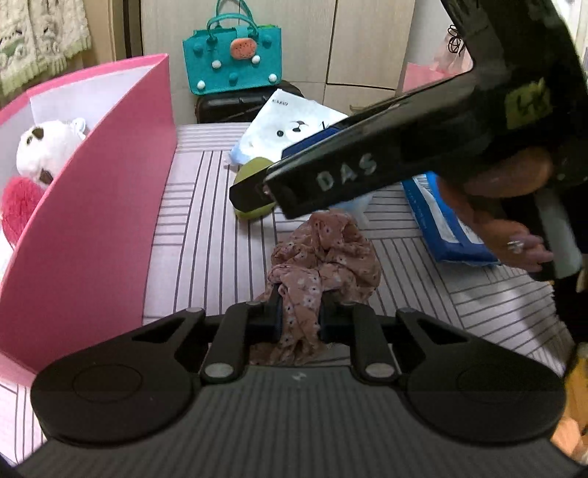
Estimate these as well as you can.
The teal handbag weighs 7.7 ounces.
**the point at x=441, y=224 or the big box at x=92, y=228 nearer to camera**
the big box

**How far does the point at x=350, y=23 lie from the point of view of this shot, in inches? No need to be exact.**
33 inches

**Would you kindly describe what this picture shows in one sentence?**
A black gripper reaches towards a crumpled brown patterned cloth on a striped surface, with a pink box holding plush toys on the left, a teal handbag and some packets behind, and a hand holding a black device on the right.

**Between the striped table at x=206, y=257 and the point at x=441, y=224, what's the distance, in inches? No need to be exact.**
8 inches

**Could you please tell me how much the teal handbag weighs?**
7.7 ounces

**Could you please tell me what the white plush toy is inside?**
The pink box

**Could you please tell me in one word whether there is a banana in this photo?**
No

